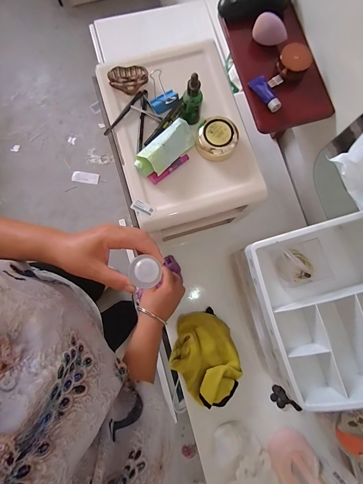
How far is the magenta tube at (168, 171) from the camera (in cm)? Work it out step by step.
Edge pixels: (150, 181), (186, 154)
Actual size ≈ 7.8 cm
Apparent size = √((186 - 150)² + (181 - 154)²) = 45 px
Focal length ≈ 260 px
Depth = focal length × actual size / apparent size = 260 × 7.8 / 45 = 45.1 cm
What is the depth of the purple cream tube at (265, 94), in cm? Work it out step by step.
Edge pixels: (253, 78), (279, 109)
Actual size ≈ 6.7 cm
Apparent size = √((279 - 253)² + (109 - 78)²) = 40 px
Depth = focal length × actual size / apparent size = 260 × 6.7 / 40 = 43.5 cm
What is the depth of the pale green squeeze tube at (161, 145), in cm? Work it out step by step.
Edge pixels: (139, 171), (190, 126)
Actual size ≈ 11.4 cm
Apparent size = √((190 - 139)² + (171 - 126)²) = 68 px
Depth = focal length × actual size / apparent size = 260 × 11.4 / 68 = 43.6 cm
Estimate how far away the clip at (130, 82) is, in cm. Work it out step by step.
Edge pixels: (108, 79), (148, 79)
Actual size ≈ 7.2 cm
Apparent size = 148 - 108 = 40 px
Depth = focal length × actual size / apparent size = 260 × 7.2 / 40 = 46.8 cm
